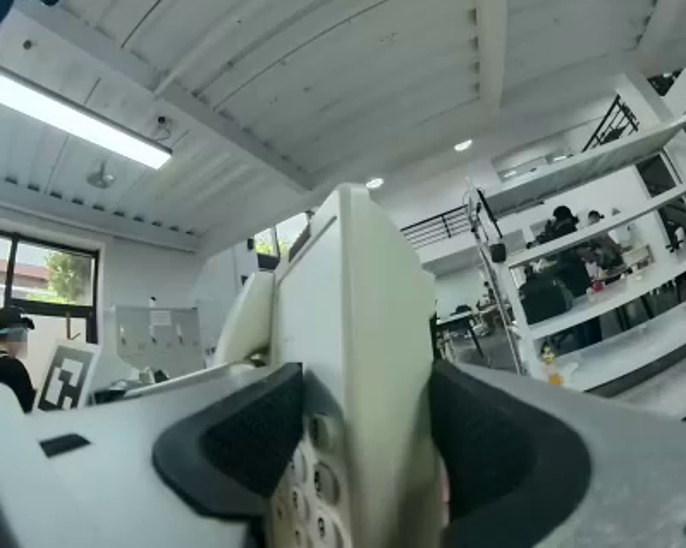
does point (198, 57) sit further than 80 centimeters away from the lens
True or false?

true

Which is nearer in depth, point (169, 335) or point (277, 148)? Tell me briefly.

Depth-wise, of point (169, 335) and point (277, 148), the nearer is point (277, 148).

Tell me if point (549, 83) is farther away than point (478, 322). True or false?

false

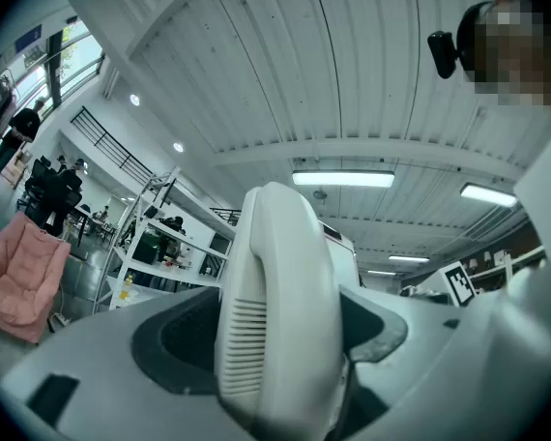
does point (191, 262) sit further than 200 centimeters away from the lens
True or false?

true

Which is nearer in depth, point (144, 153) or point (399, 187)? Tell me briefly.

Depth-wise, of point (144, 153) and point (399, 187), the nearer is point (399, 187).

Tell me if point (390, 127) is farther away than point (372, 194). True or false?

false

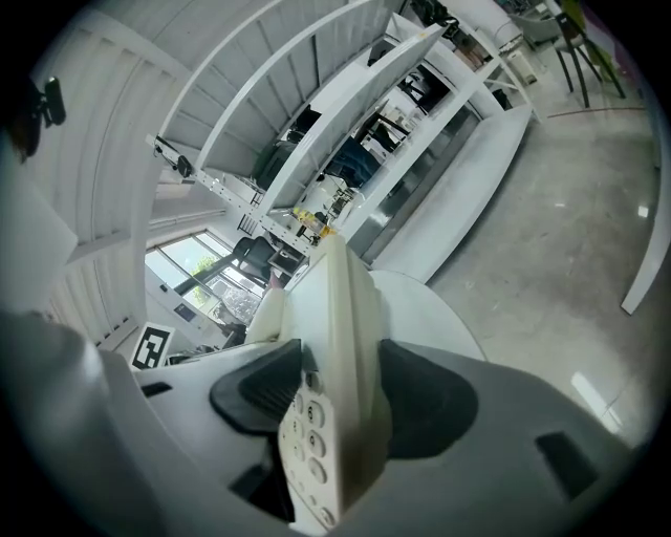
does point (401, 217) sit further than 70 centimeters away from the lens
True or false?

true

Which is nearer in depth, point (450, 184) or point (397, 228)? Tell me briefly.

Depth-wise, of point (450, 184) and point (397, 228), the nearer is point (450, 184).

Tell me if point (379, 252) is farther away than point (259, 291). True or false?

false

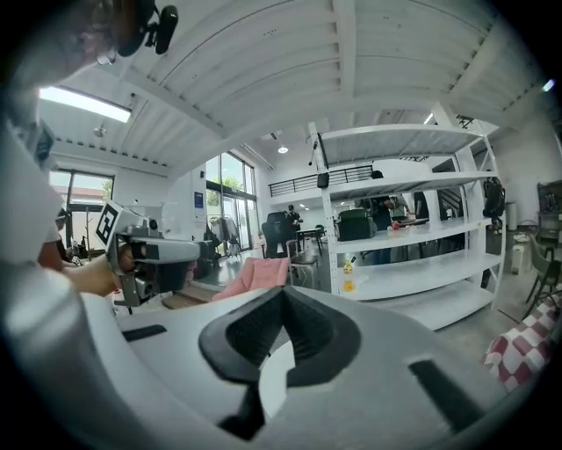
does point (224, 239) sit further than 200 centimeters away from the lens
True or false?

true

Which is nearer in depth, point (392, 133) or point (179, 176)? Tell me briefly.

Depth-wise, of point (392, 133) and point (179, 176), the nearer is point (392, 133).

Tell me if point (377, 292) is farther away than point (193, 179). True or false?

false

